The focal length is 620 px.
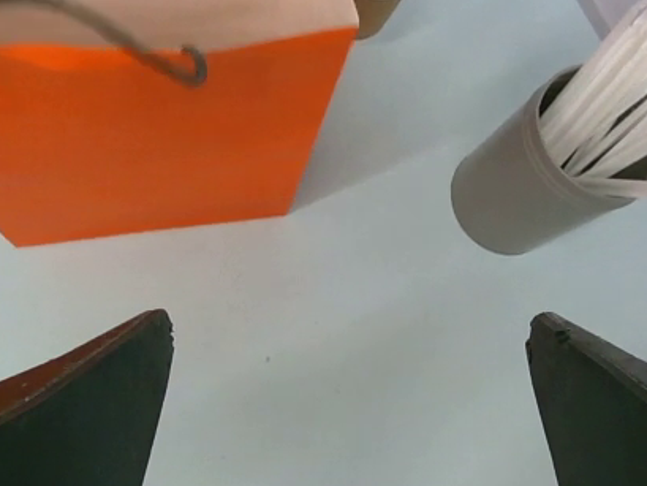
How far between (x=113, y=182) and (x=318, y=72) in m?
0.161

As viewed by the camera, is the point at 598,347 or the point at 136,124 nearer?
the point at 598,347

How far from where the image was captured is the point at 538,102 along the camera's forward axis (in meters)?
0.417

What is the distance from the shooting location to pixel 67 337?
470 millimetres

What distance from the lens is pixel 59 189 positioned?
386 millimetres

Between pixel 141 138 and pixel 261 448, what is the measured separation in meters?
0.257

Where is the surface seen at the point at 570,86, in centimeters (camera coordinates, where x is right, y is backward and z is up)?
(17.8, -43.8, 11.3)

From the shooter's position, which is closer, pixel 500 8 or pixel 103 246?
pixel 103 246

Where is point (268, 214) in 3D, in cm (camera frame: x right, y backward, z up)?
(-4.5, -51.1, 2.3)

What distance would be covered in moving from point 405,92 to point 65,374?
51.3 cm

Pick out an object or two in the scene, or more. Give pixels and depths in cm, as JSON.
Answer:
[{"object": "grey holder", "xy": [521, 195], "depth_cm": 45.5}]

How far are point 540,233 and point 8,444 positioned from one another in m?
0.464

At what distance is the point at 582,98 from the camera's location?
439mm

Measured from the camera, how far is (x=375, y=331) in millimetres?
511

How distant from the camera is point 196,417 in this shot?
47.1 cm

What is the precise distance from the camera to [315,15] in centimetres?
33.5

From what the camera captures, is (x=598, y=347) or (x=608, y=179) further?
(x=608, y=179)

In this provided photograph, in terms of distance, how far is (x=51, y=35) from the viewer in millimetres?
388
